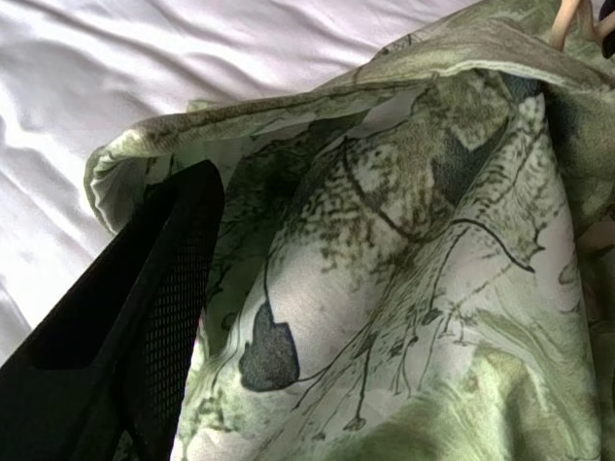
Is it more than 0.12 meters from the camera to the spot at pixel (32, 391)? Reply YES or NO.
NO.
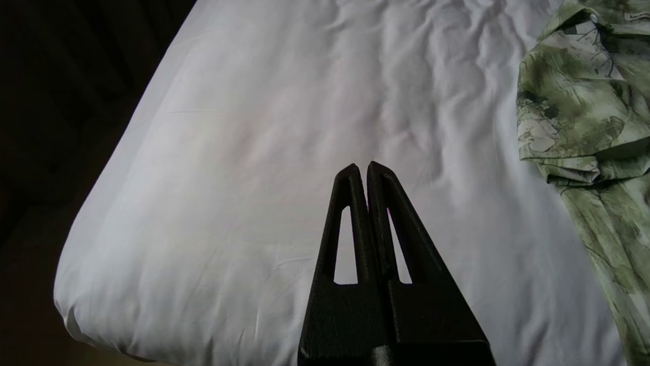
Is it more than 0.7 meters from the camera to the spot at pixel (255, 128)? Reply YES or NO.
NO.
